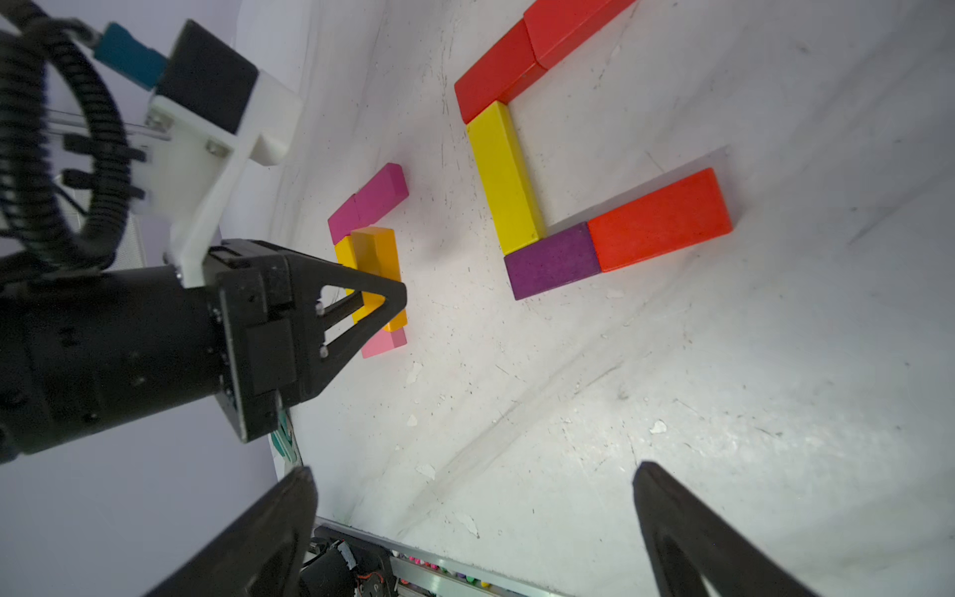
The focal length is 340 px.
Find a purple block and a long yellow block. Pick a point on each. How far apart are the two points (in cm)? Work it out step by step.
Purple block: pixel (552, 261), depth: about 20.5 cm
Long yellow block: pixel (509, 175), depth: about 21.8 cm
Difference across the image: about 5.9 cm
Depth difference = 21.8 - 20.5 = 1.3 cm
Straight-line distance = sqrt(difference across the image^2 + depth difference^2) = sqrt(5.9^2 + 1.3^2) = 6.0 cm
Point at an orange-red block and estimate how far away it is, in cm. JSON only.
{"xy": [662, 219], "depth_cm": 16.8}
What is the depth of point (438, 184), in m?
0.279
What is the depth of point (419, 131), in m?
0.287
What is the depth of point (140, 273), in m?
0.147
